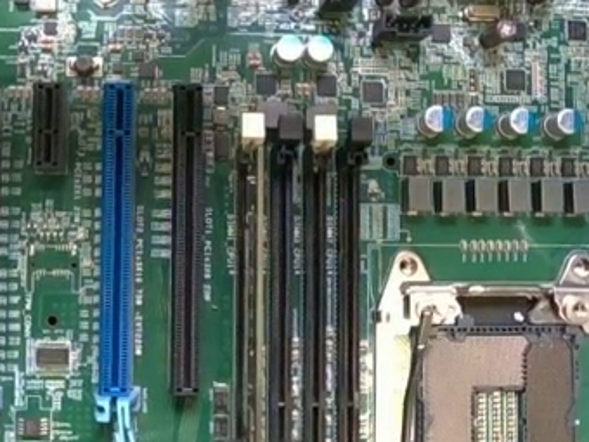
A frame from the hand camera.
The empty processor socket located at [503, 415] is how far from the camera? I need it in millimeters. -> Approximately 221 mm.
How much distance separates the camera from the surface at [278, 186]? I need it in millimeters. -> That's 210 mm.
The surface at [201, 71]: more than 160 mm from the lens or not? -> Yep
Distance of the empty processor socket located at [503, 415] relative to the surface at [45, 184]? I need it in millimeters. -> roughly 158 mm
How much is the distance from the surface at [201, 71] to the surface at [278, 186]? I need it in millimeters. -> Just about 43 mm.
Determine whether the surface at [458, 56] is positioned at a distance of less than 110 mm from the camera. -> Nope
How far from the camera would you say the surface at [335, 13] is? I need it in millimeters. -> The depth is 217 mm.
